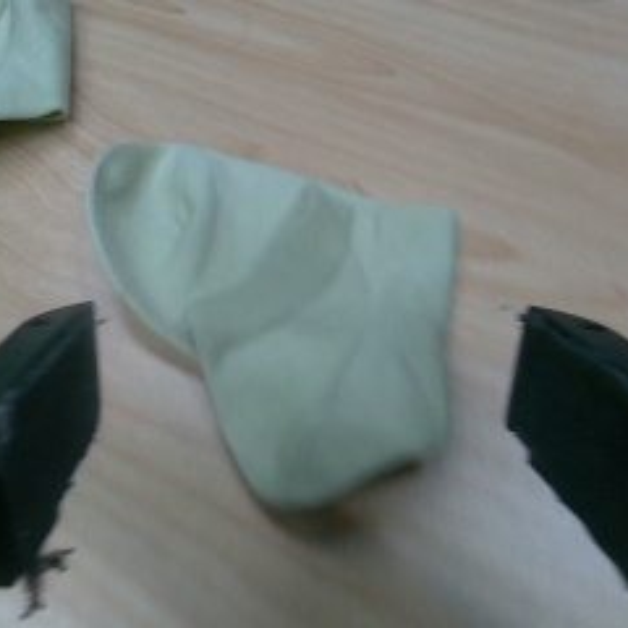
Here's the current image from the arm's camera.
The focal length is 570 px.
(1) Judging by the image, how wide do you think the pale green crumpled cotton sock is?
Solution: 89mm
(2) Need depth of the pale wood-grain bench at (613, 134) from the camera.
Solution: 202mm
